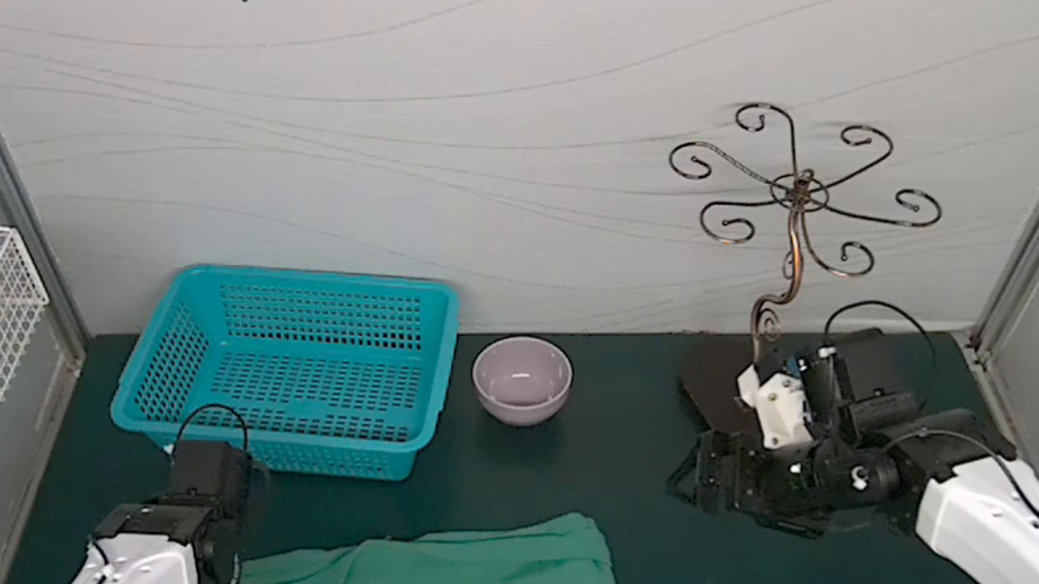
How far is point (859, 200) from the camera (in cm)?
91.9
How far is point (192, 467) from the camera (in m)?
0.736
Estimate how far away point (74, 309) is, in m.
1.206
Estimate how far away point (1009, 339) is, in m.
1.241
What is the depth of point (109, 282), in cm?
117.2
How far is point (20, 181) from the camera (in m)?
1.066
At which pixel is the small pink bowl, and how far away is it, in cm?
(521, 379), 114.5 cm
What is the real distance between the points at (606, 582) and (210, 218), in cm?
61.0
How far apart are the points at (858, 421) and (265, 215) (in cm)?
72.9
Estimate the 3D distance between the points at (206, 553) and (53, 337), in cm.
70.0
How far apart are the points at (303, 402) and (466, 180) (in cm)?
32.8
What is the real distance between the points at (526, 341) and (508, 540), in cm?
27.2
